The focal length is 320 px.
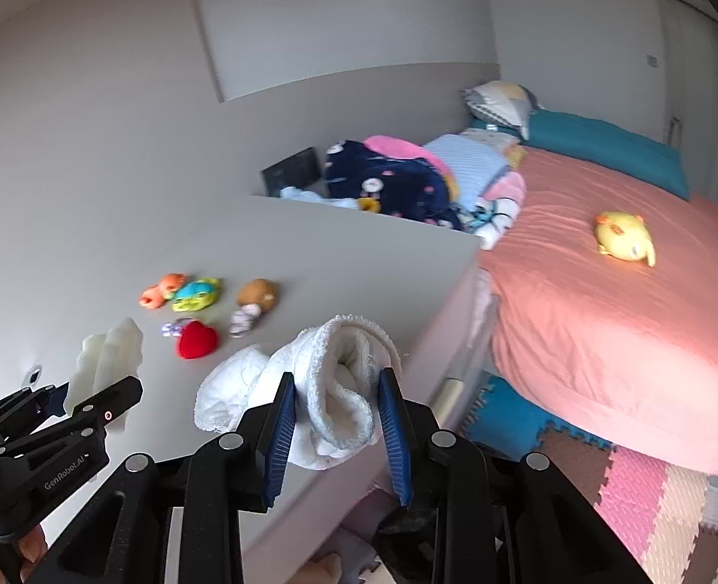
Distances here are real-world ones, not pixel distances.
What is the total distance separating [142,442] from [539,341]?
84.1 centimetres

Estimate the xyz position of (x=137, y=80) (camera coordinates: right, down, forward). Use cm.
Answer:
(-36.9, -37.2, 35.4)

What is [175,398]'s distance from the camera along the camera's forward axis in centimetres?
26.4

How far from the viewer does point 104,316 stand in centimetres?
39.3

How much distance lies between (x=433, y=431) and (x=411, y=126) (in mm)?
1227

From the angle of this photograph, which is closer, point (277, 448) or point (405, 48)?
point (277, 448)

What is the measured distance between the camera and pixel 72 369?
308 mm

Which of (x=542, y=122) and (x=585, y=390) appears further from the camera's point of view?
(x=542, y=122)

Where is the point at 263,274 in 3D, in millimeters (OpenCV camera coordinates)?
(-123, -23, 400)

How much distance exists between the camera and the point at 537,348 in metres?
0.74

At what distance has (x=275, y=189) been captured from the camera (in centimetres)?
68.8

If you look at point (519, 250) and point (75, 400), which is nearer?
point (75, 400)

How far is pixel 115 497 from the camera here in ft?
0.15

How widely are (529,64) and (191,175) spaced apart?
2.76 metres

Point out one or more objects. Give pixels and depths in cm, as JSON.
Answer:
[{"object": "white cloth", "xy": [327, 382], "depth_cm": 11.2}, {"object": "table", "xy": [337, 242], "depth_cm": 43.2}]

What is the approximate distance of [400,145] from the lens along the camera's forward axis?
0.72 m

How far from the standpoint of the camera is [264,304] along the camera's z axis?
0.33m

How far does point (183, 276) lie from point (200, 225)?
21.6 centimetres
